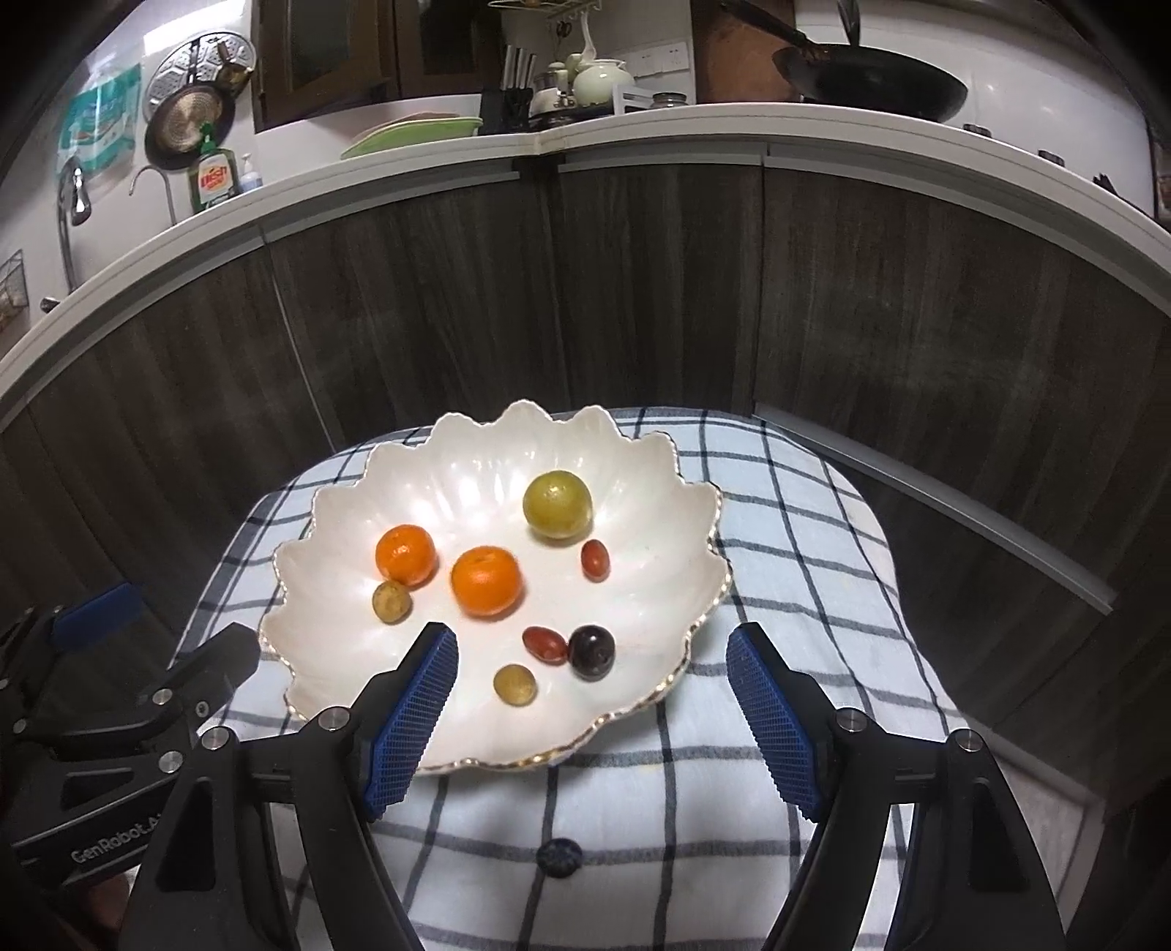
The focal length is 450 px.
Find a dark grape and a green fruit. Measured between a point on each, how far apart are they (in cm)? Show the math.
Dark grape: at (559, 856), depth ≈ 15.8 cm
Green fruit: at (558, 504), depth ≈ 30.2 cm
Gap across the image ≈ 16.0 cm
Depth gap = 30.2 - 15.8 = 14.4 cm
Total distance = sqrt(gap across the image^2 + depth gap^2) = sqrt(16.0^2 + 14.4^2) = 21.5 cm
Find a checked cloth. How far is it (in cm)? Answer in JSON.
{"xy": [791, 571], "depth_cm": 28.7}
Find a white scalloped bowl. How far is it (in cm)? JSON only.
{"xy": [498, 454], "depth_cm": 35.7}
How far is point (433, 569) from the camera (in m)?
0.313
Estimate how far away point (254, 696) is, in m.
0.231
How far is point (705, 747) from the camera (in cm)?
20.6
